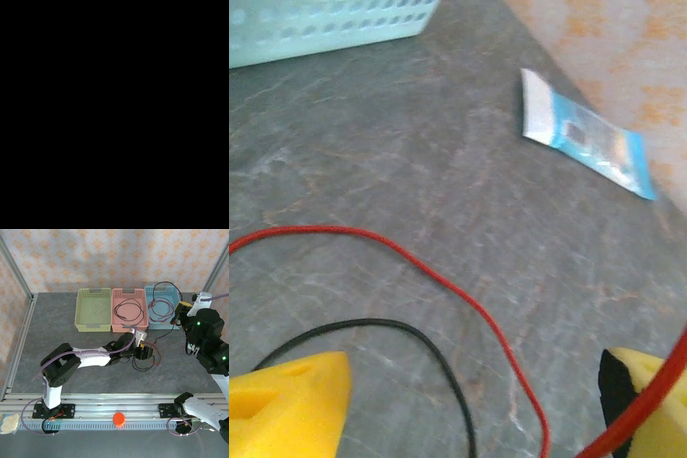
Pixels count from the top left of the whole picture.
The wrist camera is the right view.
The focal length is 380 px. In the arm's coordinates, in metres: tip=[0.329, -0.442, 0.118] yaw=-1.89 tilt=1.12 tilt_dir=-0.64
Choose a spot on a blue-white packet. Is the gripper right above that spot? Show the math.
Blue-white packet: at (583, 133)
Where the gripper would land: (353, 412)
Offset right in the image ~ 0.172 m
Offset up in the image ~ 0.247 m
Image right, in the arm's axes = (cos(yaw), sin(yaw)) = (cos(-1.89), sin(-1.89)) = (-0.314, -0.949)
Image up, in the arm's axes = (-sin(yaw), cos(yaw)) = (0.949, -0.314)
Move = offset right * image right + offset up * image up = 0.172 * (-0.314, -0.949) + 0.247 * (0.949, -0.314) = (0.180, -0.241) m
Target = tip + move = (0.329, -0.442) + (0.180, -0.241) = (0.509, -0.683) m
Length of the move = sqrt(0.180**2 + (-0.241)**2) = 0.301 m
Lined up (within 0.02 m)? 0.301 >= 0.02, so no
